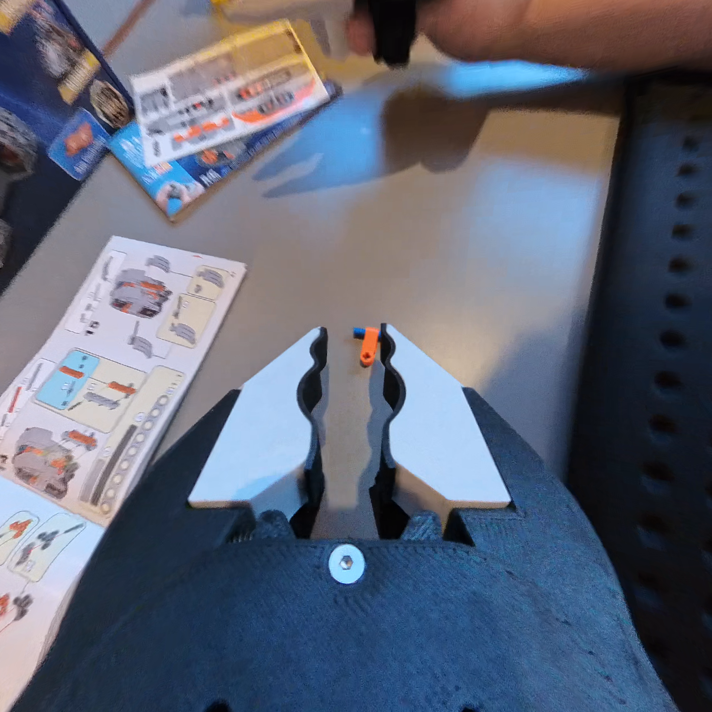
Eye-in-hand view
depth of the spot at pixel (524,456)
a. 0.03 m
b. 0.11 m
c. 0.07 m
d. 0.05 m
c
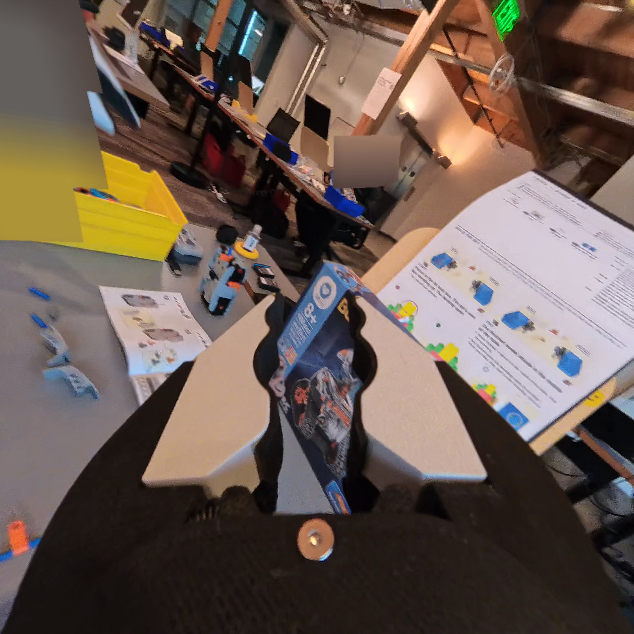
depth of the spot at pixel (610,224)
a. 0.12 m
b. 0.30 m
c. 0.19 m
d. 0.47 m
d
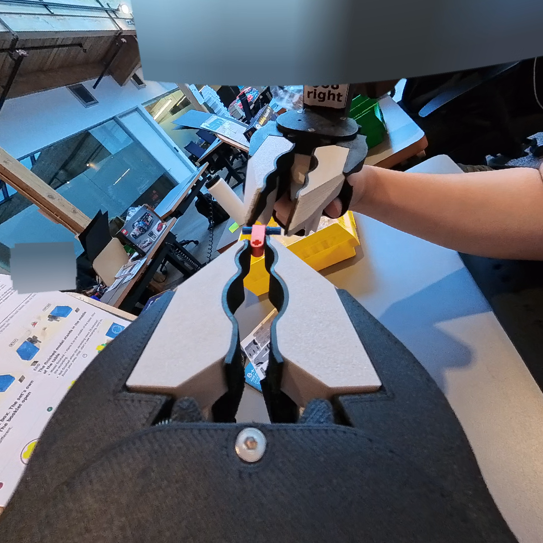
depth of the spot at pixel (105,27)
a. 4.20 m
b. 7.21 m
a
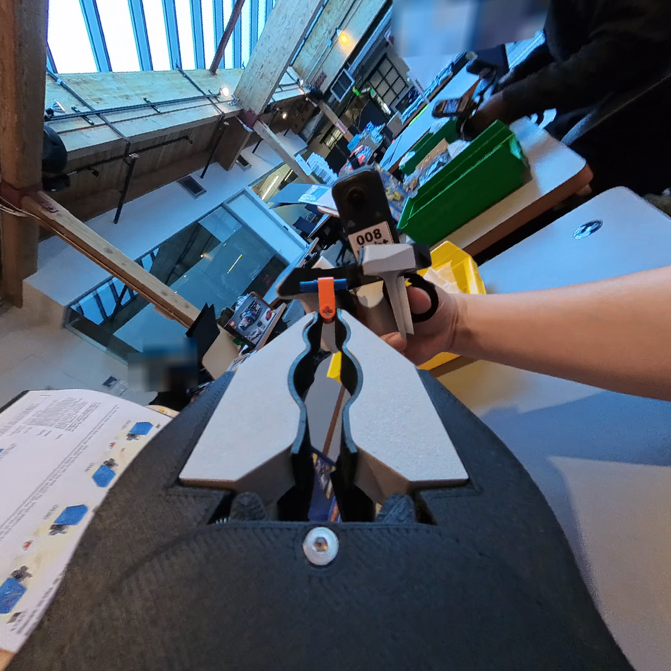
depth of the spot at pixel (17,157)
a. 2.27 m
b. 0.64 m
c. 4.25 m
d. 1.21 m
a
